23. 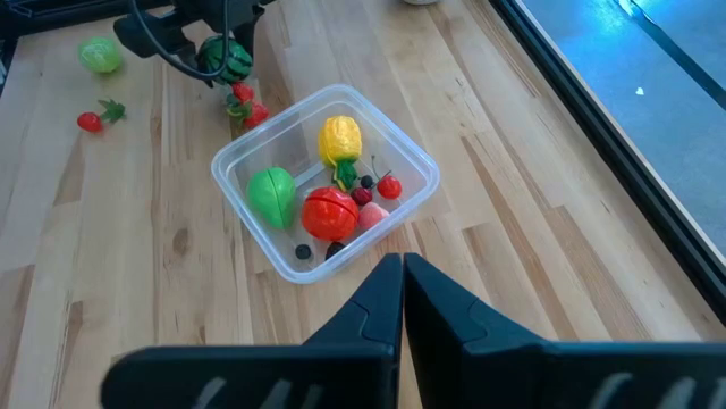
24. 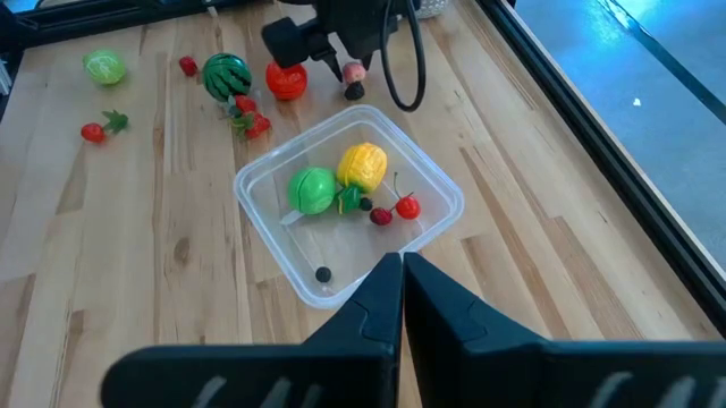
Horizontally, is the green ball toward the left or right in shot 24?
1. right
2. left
2
